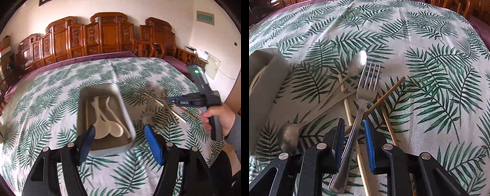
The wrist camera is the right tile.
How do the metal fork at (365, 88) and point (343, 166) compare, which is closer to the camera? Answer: point (343, 166)
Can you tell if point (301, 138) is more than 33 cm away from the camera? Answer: No.
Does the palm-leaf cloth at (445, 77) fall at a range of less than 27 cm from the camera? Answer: Yes.
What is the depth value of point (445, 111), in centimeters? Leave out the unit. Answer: 15.8
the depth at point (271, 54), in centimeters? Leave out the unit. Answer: 19.1
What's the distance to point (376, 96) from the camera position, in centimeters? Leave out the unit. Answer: 17.3
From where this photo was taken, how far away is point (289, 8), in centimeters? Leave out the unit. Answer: 83.2
